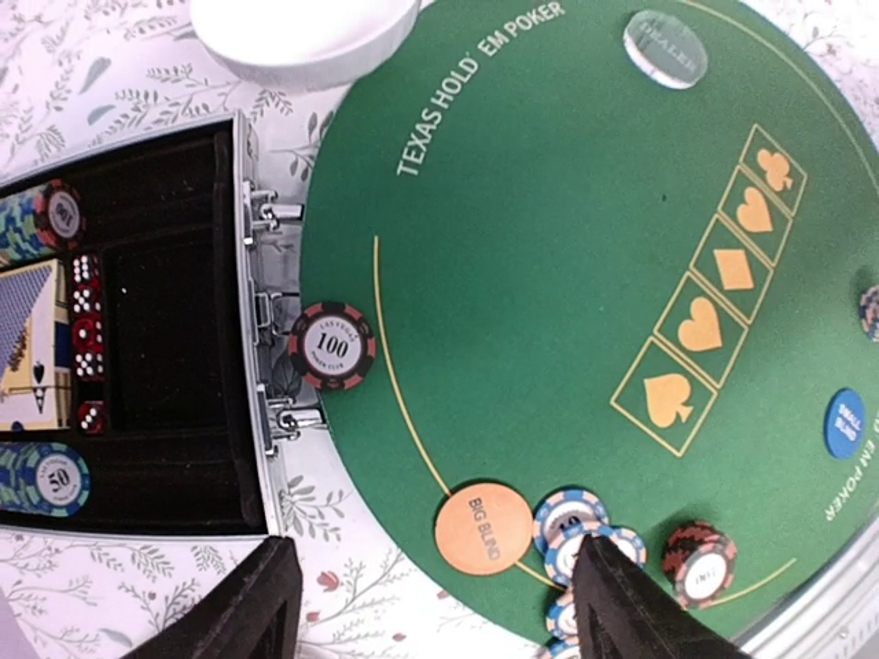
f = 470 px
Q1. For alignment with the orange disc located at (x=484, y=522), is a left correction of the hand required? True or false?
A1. false

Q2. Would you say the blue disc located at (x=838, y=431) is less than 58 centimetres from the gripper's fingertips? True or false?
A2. true

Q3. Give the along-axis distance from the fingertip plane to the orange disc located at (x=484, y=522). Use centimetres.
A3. 8.9 centimetres

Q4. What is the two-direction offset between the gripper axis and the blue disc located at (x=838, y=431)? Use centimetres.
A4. right: 27.3 centimetres; down: 7.8 centimetres

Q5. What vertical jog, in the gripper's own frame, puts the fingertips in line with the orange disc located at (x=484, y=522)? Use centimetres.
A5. down: 9.2 centimetres

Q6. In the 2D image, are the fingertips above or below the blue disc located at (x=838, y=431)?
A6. below

